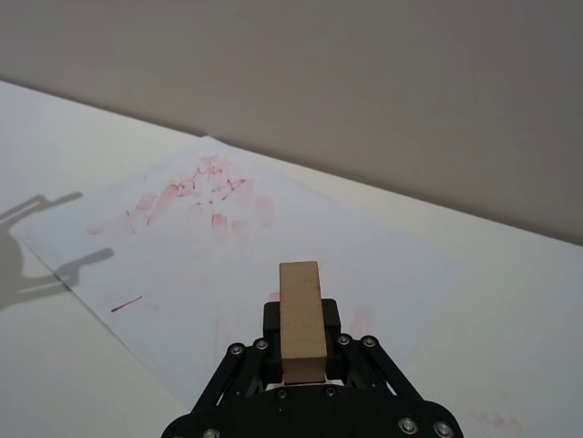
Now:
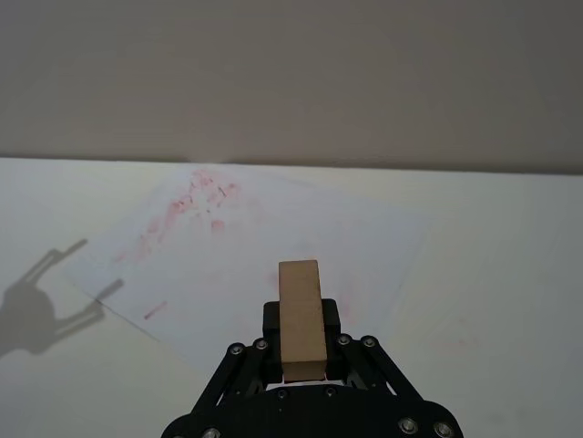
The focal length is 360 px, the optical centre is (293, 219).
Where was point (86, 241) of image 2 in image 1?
[80, 195]
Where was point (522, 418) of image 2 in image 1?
out of view
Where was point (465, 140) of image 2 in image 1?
[524, 199]
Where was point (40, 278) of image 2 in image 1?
[15, 224]
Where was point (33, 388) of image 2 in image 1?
out of view
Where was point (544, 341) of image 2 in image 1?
out of view
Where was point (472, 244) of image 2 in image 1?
[516, 315]
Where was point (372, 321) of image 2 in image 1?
hidden
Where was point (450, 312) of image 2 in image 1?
[484, 389]
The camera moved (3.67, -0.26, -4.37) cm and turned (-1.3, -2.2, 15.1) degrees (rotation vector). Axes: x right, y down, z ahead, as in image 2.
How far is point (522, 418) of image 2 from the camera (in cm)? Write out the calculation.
Match in image 1: out of view, so can't triangulate
Depth ≈ 22.0 cm
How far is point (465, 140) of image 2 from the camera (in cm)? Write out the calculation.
Match in image 1: (524, 199)
Lens distortion: small
Corrected for the turn = (524, 199) rotated by (1.3, 2.2, -15.1) degrees = (530, 127)
Parallax in x = 530 − 465 = 65 px
Pixels from centre = 530 − 293 = 237 px
Depth = (focal length × move right − pixels from centre × move ahead) ÷ parallax = (360 × 3.67 − 237 × (-4.37)) ÷ 65 = (1321.2 − (-1035.69)) ÷ 65 = 2356.89 ÷ 65 = 36.3 cm
